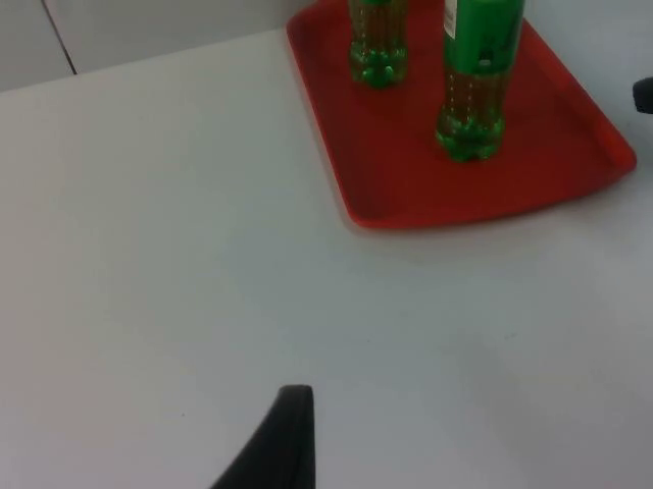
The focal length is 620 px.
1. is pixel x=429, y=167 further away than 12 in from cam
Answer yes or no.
yes
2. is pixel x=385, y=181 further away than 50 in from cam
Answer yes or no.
no
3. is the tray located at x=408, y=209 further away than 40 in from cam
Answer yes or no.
no
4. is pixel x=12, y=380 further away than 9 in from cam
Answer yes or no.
yes
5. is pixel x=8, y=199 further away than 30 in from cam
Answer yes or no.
no
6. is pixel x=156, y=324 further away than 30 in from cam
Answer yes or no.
no
